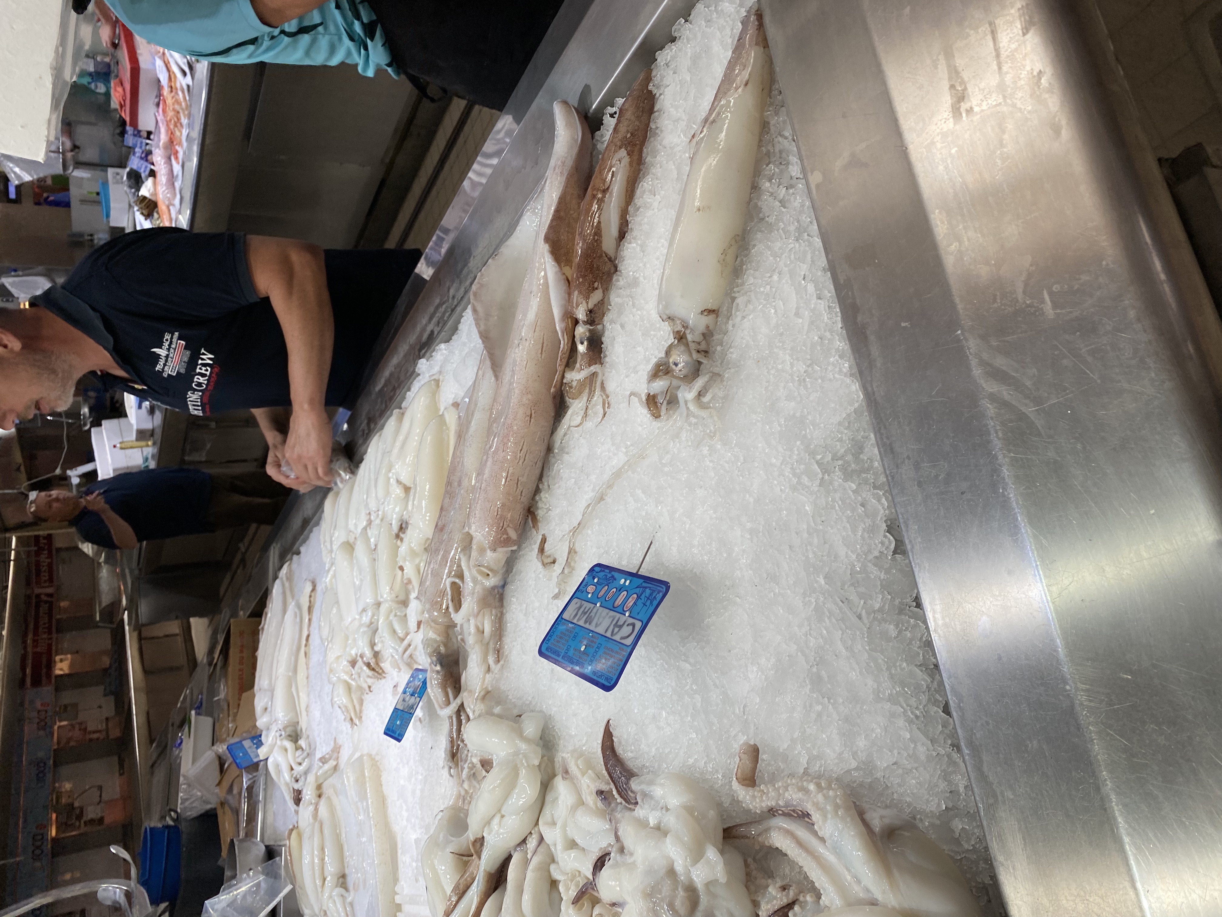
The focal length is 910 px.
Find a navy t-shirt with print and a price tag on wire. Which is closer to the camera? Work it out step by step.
Navy t-shirt with print: at (216, 317), depth: about 158.8 cm
Price tag on wire: at (602, 624), depth: about 79.5 cm
Depths: 79.5 < 158.8
Closer: price tag on wire
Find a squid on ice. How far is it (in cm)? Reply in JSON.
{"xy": [527, 380], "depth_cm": 95.9}
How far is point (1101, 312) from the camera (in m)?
0.592
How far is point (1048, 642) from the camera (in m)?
0.588
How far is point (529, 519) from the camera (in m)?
0.999
